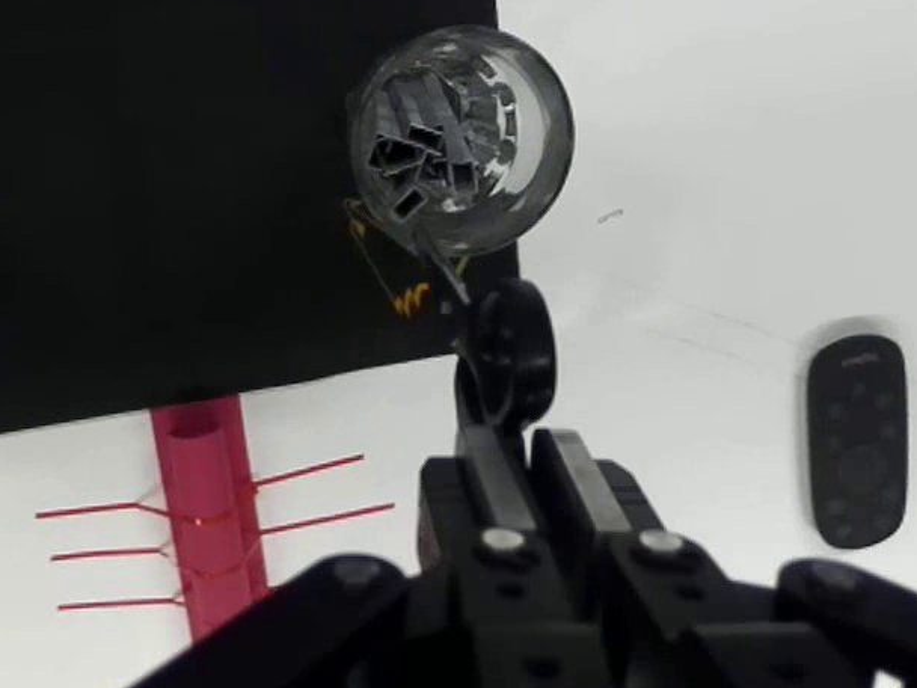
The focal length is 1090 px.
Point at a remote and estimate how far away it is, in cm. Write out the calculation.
Position in the image: (860, 441)
Endpoints: (805, 445), (909, 438)
Size in pixels = sqrt((909 - 805)**2 + (445 - 438)**2) = 104 px
Actual size ~ 5.4 cm
Depth = focal length * actual size / size in pixels = 1090 * 5.4 / 104 = 56.6 cm
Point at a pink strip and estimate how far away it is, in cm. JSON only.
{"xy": [208, 480], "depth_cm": 51.9}
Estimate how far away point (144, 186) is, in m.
0.494
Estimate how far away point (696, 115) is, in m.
0.510
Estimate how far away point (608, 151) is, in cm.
51.2
